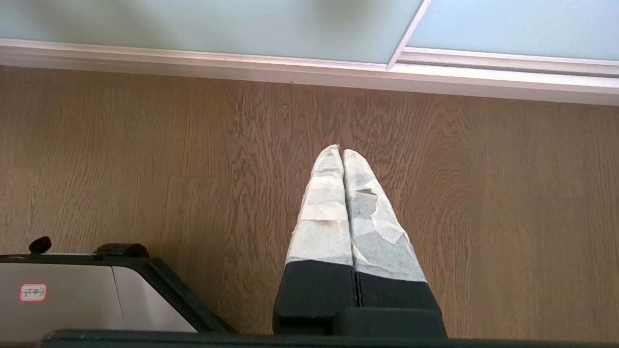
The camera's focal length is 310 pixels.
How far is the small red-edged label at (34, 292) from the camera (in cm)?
37.0
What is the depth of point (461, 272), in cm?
66.3
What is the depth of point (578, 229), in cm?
70.0
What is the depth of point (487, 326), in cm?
65.7
